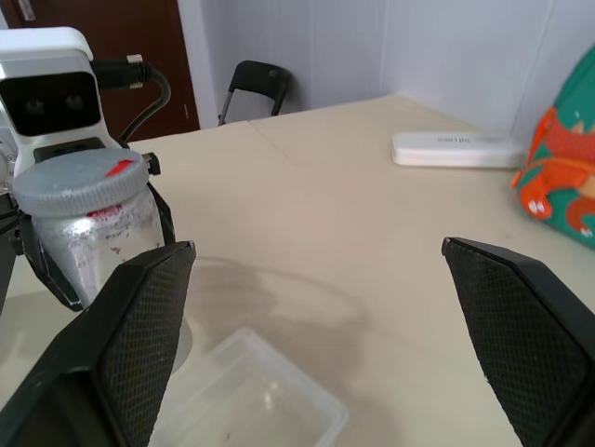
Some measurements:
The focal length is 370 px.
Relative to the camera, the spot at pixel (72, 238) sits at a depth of 13.3 centimeters.
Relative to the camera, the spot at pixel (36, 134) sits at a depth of 18.2 centimeters.
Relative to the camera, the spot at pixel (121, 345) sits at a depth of 6.0 centimeters.
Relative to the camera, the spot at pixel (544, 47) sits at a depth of 55.7 centimeters.
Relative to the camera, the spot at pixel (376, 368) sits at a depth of 27.9 centimeters.
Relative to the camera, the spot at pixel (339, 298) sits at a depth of 34.2 centimeters.
